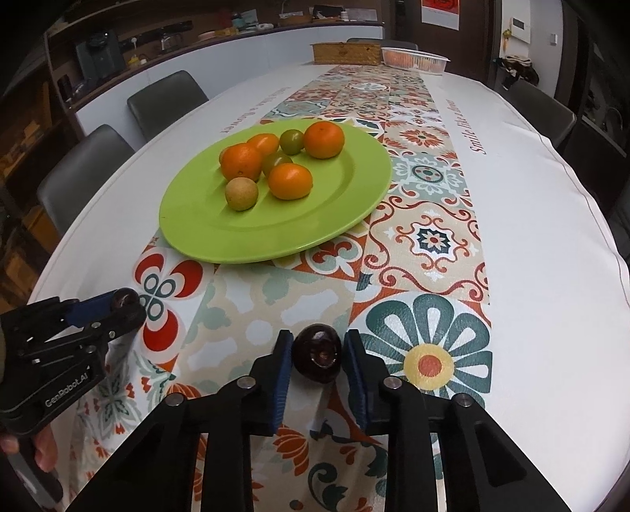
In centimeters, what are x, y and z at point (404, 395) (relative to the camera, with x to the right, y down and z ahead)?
(2.8, 4.0, 6.8)

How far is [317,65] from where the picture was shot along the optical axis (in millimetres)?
683

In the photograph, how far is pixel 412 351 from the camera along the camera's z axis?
0.402 ft

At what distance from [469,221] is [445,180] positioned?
57 mm

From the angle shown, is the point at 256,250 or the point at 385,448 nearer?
the point at 385,448

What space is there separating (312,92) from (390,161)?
1.196ft

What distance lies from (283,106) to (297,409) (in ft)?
1.461

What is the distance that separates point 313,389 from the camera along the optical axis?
0.383ft

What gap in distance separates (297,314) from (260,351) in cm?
3.1

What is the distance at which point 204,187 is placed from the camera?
21.6 cm

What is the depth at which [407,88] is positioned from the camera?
0.417 m

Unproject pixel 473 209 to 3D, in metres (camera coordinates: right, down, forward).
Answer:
(0.137, -0.055, 0.180)

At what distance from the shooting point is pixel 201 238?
0.538 feet

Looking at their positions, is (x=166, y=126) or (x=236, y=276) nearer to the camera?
(x=236, y=276)

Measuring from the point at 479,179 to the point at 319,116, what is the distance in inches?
9.52

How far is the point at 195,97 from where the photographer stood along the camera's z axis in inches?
31.52

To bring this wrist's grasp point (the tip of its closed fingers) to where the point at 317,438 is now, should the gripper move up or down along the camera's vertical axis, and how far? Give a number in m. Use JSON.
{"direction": "down", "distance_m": 0.048}

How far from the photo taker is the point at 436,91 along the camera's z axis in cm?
41.9

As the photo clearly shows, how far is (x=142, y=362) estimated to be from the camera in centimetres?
12.9

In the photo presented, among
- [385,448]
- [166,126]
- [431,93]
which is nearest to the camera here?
[385,448]

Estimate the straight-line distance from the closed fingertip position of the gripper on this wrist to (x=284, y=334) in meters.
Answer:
0.027

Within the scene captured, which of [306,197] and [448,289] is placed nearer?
[448,289]

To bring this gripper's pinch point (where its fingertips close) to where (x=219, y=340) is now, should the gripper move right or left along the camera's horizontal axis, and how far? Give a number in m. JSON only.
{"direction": "left", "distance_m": 0.062}

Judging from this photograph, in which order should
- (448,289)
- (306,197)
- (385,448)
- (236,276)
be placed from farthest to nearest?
1. (306,197)
2. (236,276)
3. (448,289)
4. (385,448)

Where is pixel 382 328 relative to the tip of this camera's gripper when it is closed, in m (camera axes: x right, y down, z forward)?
(0.035, -0.004, 0.003)

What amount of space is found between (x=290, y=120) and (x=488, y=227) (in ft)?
0.828

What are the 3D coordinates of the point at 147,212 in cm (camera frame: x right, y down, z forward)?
(-19.9, -6.8, 22.5)
